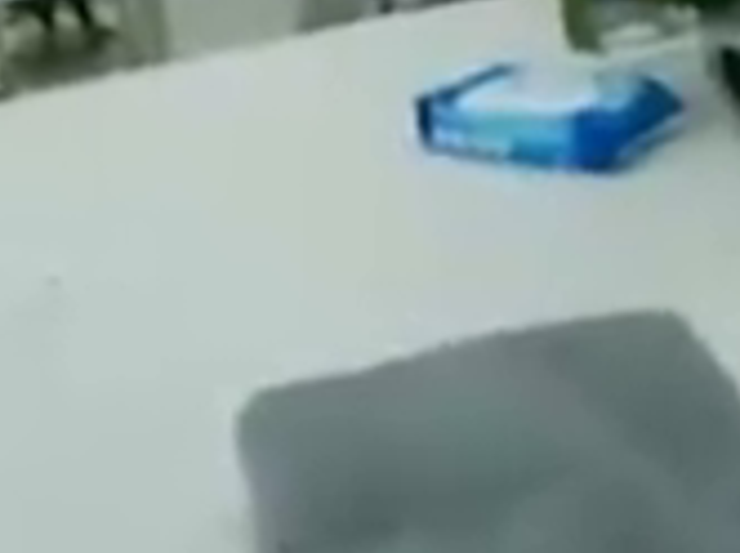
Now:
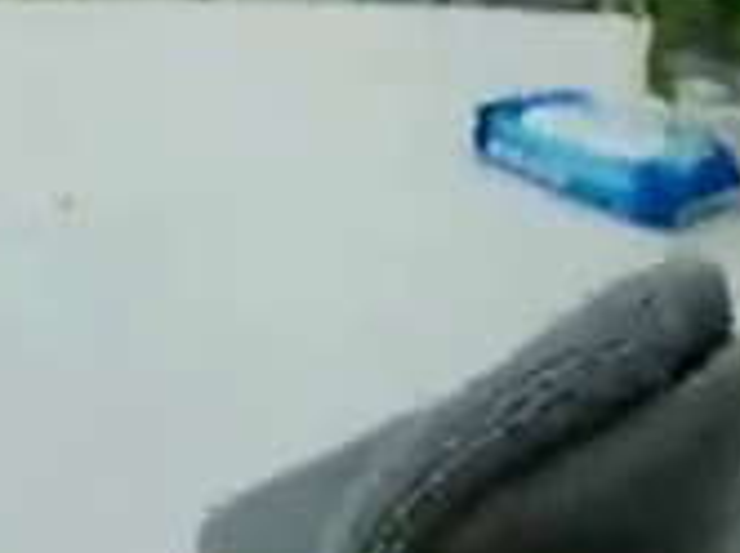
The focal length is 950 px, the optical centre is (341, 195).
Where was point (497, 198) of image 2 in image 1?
[447, 180]
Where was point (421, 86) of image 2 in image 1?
[361, 95]
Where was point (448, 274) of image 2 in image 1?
[408, 259]
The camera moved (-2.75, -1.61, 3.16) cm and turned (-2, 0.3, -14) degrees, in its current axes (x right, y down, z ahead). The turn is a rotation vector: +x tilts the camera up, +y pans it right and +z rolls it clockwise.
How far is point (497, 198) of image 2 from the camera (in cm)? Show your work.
Match in image 1: (447, 180)
Lens distortion: small
Corrected for the turn = (447, 180) rotated by (2, -0.3, 14) degrees = (447, 173)
Disparity in x = 447 - 497 = -50 px
Pixels from centre = 447 - 341 = 106 px
Depth = (focal length · move right - pixels from centre · move ahead) / disparity = (950 · (-2.75) - 106 · 3.16) / (-50) = (-2612.5 - 334.96) / (-50) = -2947.46 / (-50) = 58.9 cm
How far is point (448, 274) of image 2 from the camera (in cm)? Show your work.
Match in image 1: (408, 259)
Lens distortion: small
Corrected for the turn = (408, 259) rotated by (2, -0.3, 14) degrees = (390, 240)
Disparity in x = 390 - 448 = -58 px
Pixels from centre = 390 - 341 = 49 px
Depth = (focal length · move right - pixels from centre · move ahead) / disparity = (950 · (-2.75) - 49 · 3.16) / (-58) = (-2612.5 - 154.84) / (-58) = -2767.34 / (-58) = 47.7 cm
